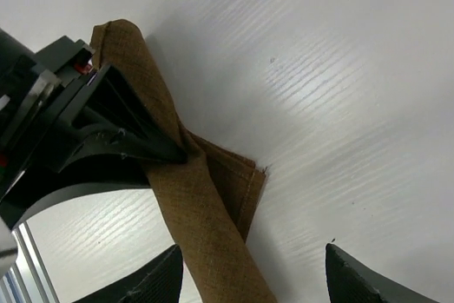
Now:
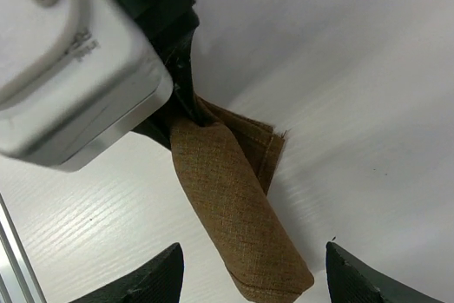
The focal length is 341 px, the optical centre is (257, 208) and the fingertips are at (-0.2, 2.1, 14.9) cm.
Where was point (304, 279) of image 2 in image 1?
out of view
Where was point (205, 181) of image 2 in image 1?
[177, 222]
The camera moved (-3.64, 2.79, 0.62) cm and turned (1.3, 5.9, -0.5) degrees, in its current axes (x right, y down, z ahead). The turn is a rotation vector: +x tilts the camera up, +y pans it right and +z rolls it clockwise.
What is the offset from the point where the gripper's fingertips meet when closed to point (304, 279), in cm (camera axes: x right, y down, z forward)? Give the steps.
Same point in image 1: out of view, so can't triangulate
Depth ≈ 19.9 cm
Right of the camera = (x − centre x) × depth / focal length = (304 − 257) × 19.9 / 341 = 2.7 cm
Down from the camera = (y − centre y) × depth / focal length = (279 − 208) × 19.9 / 341 = 4.1 cm
Offset = (right, down, depth) − fingertips = (2.7, 4.1, 19.9) − (-0.2, 2.1, 14.9) = (2.9, 2.0, 5.0) cm
Would the fingertips close on that exact spot? no
